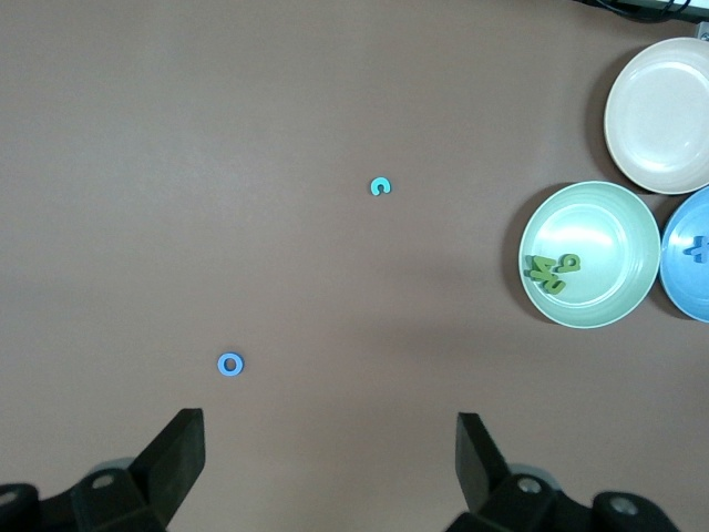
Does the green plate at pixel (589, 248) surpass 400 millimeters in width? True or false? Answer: False
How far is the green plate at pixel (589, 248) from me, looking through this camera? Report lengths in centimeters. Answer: 59.1
